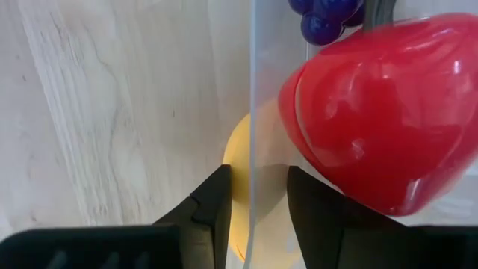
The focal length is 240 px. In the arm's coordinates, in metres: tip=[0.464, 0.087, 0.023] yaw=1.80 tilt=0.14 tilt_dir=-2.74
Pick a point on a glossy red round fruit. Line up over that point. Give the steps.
Glossy red round fruit: pixel (381, 112)
Going straight down, the gripper lands at: (263, 179)
Error right in the image ≈ 0.031 m
Error up in the image ≈ 0.034 m
Image right, in the arm's axes = (cos(yaw), sin(yaw)) = (cos(1.80), sin(1.80)) = (-0.227, 0.974)
Image up, in the arm's axes = (-sin(yaw), cos(yaw)) = (-0.974, -0.227)
Move = error right × image right + error up × image up = 0.031 × (-0.227, 0.974) + 0.034 × (-0.974, -0.227) = (-0.040, 0.022) m
Target = tip + move = (0.464, 0.087) + (-0.040, 0.022) = (0.424, 0.109) m
Length of the move = √((-0.040)² + 0.022²) = 0.046 m
Lined up to begin with (within 0.02 m)? 0.046 ≥ 0.02, so no
